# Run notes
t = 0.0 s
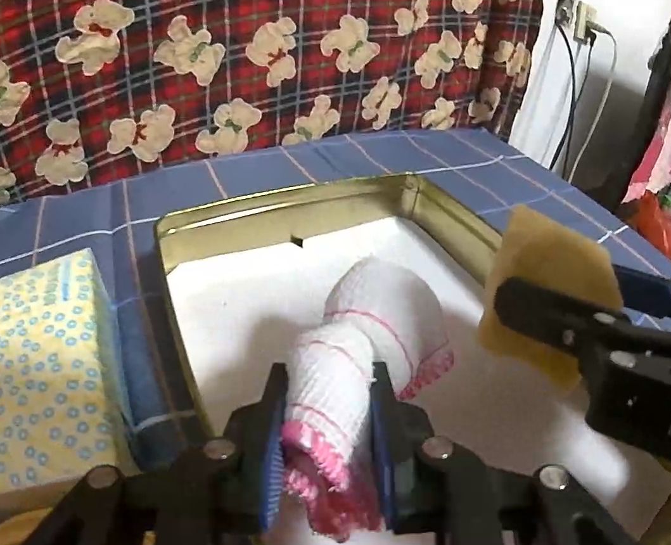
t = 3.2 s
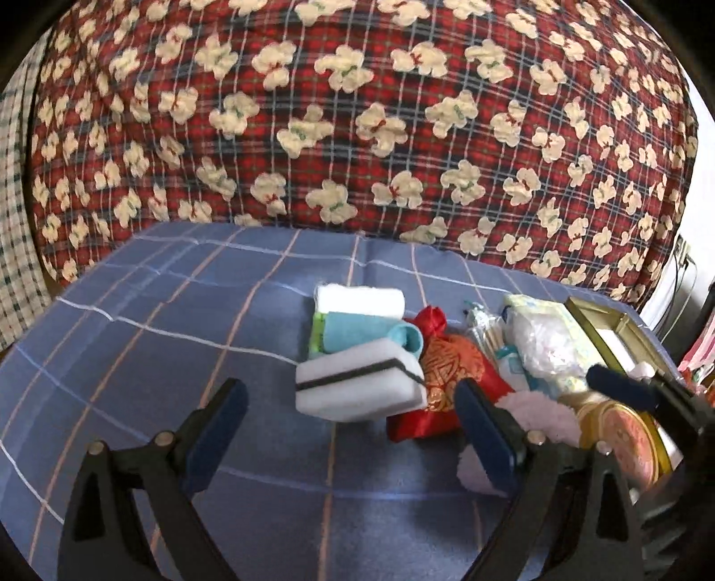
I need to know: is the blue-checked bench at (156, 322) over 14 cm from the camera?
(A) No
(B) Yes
B
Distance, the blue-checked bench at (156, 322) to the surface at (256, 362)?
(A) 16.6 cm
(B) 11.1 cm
B
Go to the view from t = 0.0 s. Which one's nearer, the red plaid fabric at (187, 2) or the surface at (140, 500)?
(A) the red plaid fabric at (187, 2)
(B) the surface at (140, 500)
B
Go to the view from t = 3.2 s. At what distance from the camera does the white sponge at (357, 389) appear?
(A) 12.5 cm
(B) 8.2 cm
A
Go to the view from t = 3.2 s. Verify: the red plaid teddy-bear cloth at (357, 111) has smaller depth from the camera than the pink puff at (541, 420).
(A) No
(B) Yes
A
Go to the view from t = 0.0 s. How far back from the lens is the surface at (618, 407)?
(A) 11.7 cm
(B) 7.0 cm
B
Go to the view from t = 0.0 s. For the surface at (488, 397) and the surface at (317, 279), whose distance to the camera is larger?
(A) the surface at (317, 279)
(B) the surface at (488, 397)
A
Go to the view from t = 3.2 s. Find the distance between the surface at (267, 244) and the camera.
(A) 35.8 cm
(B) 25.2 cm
A
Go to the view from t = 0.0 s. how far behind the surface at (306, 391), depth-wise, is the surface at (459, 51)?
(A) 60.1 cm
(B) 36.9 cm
B
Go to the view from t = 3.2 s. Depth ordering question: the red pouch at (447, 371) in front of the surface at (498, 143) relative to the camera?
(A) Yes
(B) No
A
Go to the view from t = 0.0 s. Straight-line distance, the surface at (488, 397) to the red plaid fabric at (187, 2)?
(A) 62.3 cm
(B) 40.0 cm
B
